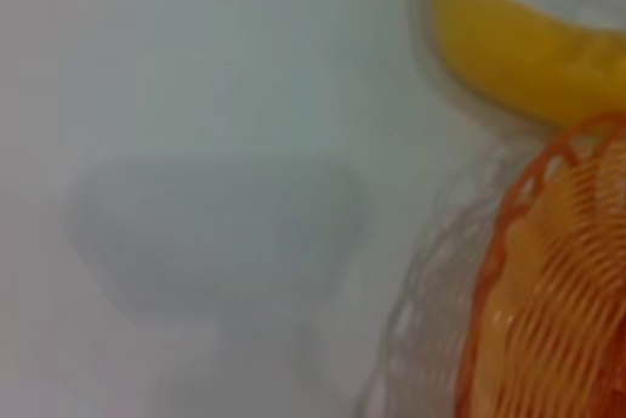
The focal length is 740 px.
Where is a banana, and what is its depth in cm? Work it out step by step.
Pixel: (559, 72)
Endpoints: (525, 115), (558, 19)
Apparent span = √((558 - 525)² + (115 - 19)²) = 102 px
Actual span ≈ 3.9 cm
Distance from the camera = focal length · actual span / apparent span = 740 · 3.9 / 102 = 28.3 cm
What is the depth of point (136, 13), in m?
0.325
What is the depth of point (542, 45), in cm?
28.7
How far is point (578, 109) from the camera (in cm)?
28.2
